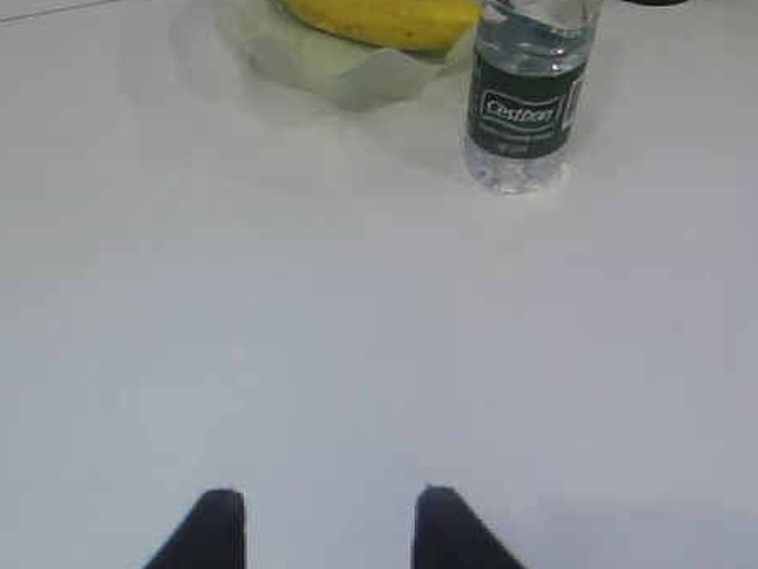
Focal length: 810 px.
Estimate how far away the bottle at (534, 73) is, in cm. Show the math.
Actual span ≈ 5.6 cm
Edge pixels: (475, 63), (581, 82)
Apparent span = sqrt((581 - 475)^2 + (82 - 63)^2) = 108 px
Distance = focal length * actual span / apparent span = 810 * 5.6 / 108 = 42.0 cm
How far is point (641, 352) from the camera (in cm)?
40.4
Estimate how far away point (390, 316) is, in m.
0.430
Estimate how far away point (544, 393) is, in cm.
39.3
